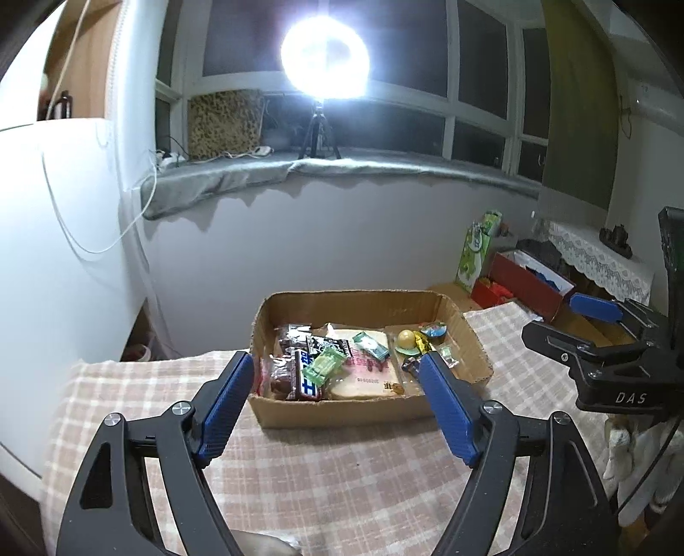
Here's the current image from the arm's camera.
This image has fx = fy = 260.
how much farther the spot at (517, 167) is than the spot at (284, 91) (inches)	24.1
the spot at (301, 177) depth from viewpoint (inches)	24.9
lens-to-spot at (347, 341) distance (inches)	11.8
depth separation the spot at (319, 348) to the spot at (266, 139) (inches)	31.5
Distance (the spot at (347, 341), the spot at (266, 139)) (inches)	44.4
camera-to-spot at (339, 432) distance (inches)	9.7
